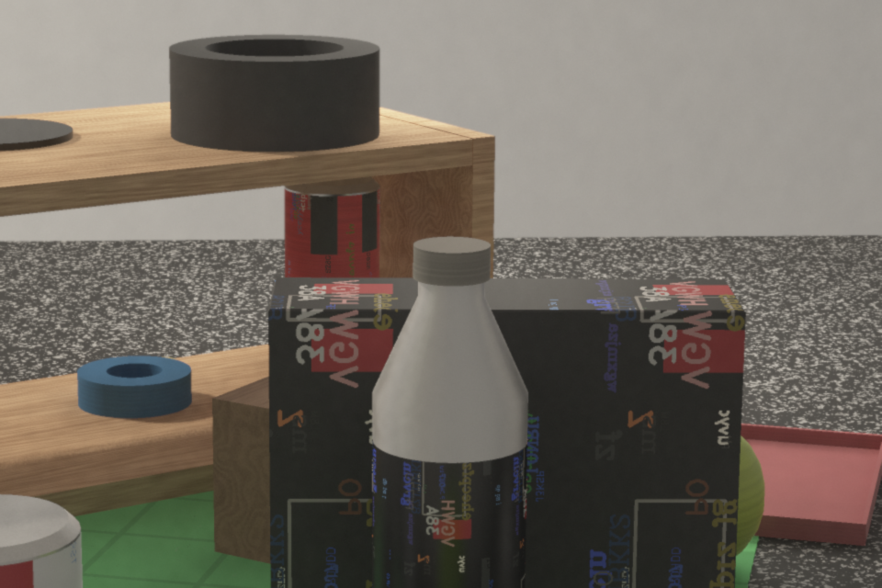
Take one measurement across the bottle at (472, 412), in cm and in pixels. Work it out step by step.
Physical span ≈ 6.0 cm
Edge pixels: (373, 412), (527, 412)
Span in pixels = 527 − 373 = 154 px
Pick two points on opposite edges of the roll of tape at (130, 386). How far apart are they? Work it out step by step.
Physical span ≈ 6.4 cm
Edge pixels: (77, 386), (191, 386)
Span in pixels = 191 − 77 = 114 px
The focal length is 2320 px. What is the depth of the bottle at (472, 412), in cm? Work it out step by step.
Distance = focal length × physical span / span in pixels = 2320 × 6.0 / 154 = 90.4 cm
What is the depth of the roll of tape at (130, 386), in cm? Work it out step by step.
Distance = focal length × physical span / span in pixels = 2320 × 6.4 / 114 = 130.2 cm
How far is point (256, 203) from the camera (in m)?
4.024
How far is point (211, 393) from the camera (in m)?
1.350
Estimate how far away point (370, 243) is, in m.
1.281
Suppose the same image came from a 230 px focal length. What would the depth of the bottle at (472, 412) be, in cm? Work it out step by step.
Distance = focal length × physical span / span in pixels = 230 × 6.0 / 154 = 9.0 cm
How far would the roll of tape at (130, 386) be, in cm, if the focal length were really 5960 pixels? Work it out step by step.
Distance = focal length × physical span / span in pixels = 5960 × 6.4 / 114 = 334.6 cm
